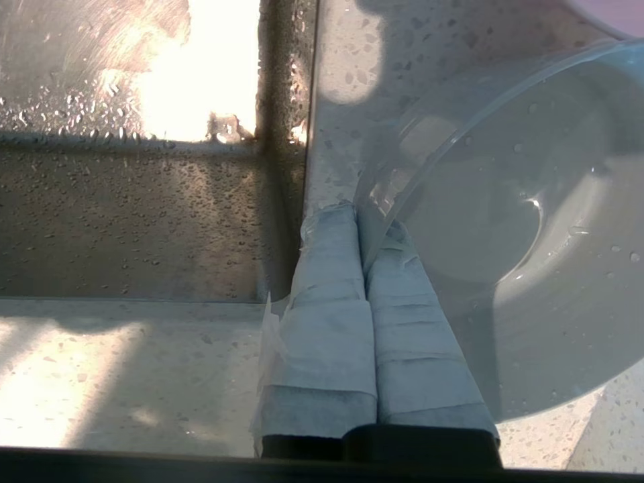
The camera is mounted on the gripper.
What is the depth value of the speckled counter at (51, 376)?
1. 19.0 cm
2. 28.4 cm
1

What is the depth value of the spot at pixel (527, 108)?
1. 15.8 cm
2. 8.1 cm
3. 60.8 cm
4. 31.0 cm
1

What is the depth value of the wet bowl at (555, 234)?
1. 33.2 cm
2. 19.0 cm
2

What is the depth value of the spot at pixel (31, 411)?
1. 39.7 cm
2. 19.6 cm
2

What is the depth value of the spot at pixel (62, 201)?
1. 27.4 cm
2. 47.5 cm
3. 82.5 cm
1

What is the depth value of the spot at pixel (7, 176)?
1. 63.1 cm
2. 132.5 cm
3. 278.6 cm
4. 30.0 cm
4

